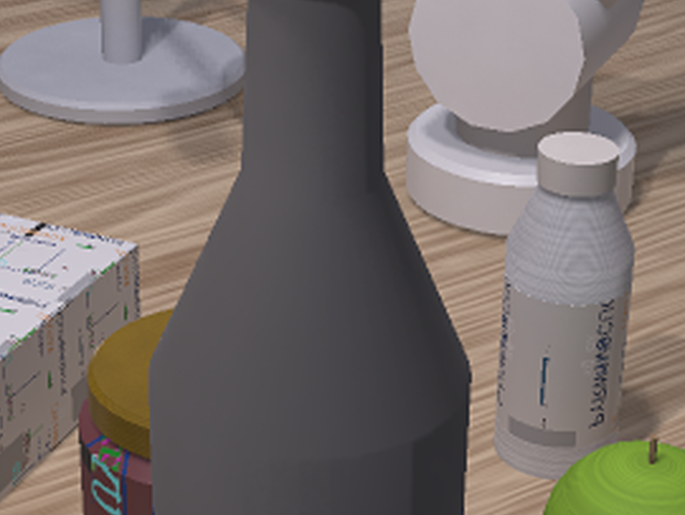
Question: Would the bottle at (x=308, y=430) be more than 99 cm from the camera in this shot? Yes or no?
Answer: No.

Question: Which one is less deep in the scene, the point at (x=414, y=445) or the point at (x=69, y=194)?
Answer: The point at (x=414, y=445).

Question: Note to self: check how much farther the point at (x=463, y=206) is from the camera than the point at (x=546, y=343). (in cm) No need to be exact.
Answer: About 21 cm.

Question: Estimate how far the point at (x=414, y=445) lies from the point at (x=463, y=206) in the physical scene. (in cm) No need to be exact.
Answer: About 50 cm.

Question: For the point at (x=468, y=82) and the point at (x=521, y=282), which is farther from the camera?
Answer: The point at (x=468, y=82).

